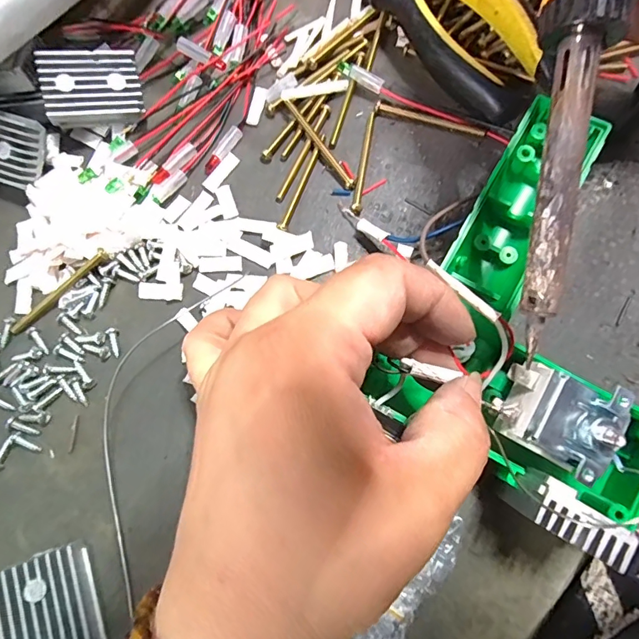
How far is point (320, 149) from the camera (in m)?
0.215
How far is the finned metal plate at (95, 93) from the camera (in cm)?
21.5
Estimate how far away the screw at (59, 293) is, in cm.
20.3
